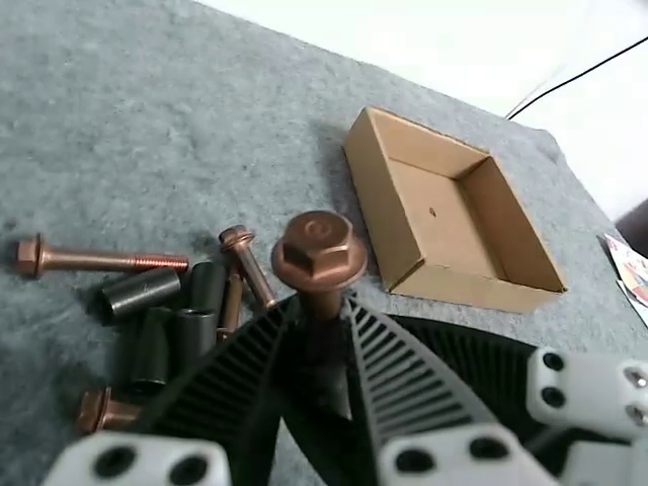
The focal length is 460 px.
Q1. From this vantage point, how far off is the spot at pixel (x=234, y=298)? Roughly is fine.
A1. Depth: 9 inches.

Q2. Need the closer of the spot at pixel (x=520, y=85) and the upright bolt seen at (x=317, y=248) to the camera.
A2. The upright bolt seen at (x=317, y=248), it seems.

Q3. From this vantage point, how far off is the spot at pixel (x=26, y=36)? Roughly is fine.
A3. It's about 11 inches away.

